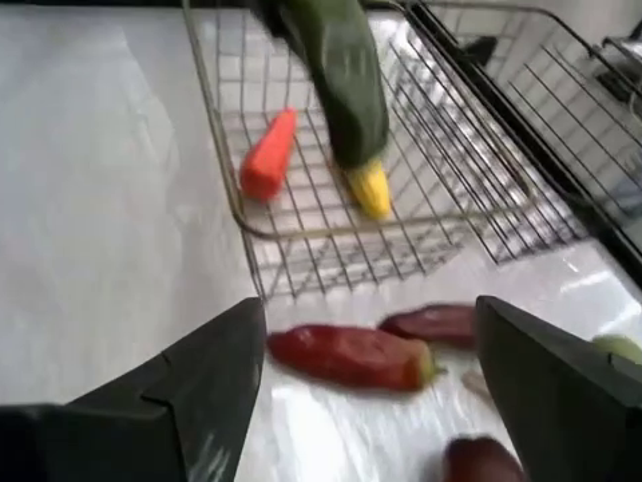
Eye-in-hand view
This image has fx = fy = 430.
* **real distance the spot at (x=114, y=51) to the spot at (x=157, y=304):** 34.7cm
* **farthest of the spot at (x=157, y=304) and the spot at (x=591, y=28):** the spot at (x=591, y=28)
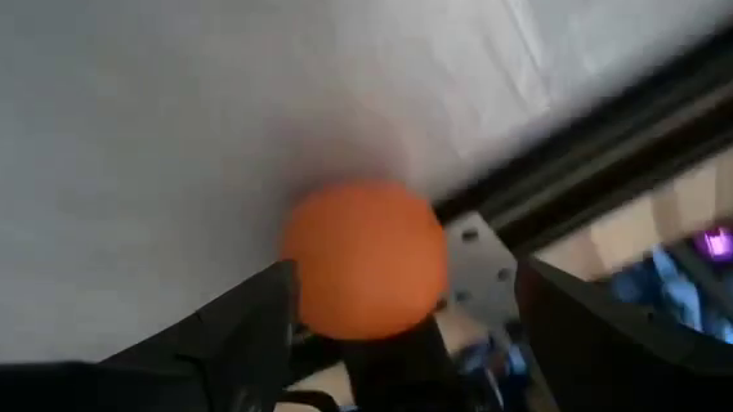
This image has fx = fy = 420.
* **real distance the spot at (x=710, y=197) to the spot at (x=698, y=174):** 3.8cm
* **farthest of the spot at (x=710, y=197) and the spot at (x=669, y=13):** the spot at (x=710, y=197)
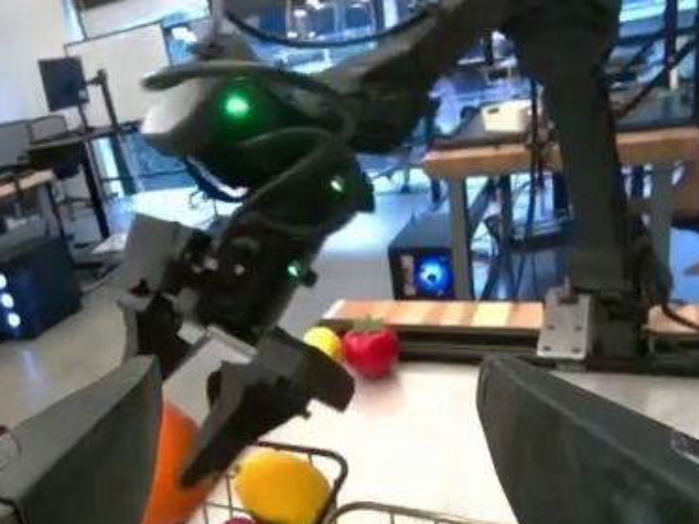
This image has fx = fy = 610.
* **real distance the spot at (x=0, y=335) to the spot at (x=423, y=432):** 343.4cm
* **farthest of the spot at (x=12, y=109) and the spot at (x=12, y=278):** the spot at (x=12, y=109)
